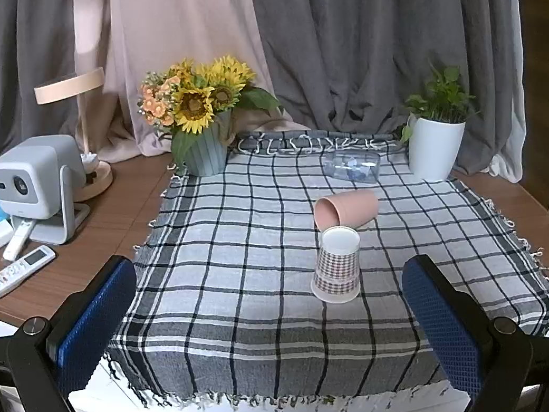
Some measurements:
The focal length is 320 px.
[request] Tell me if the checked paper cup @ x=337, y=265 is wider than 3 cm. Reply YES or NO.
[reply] YES.
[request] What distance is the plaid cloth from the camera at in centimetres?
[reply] Approximately 41.5 cm.
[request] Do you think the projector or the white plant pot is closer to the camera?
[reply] The projector.
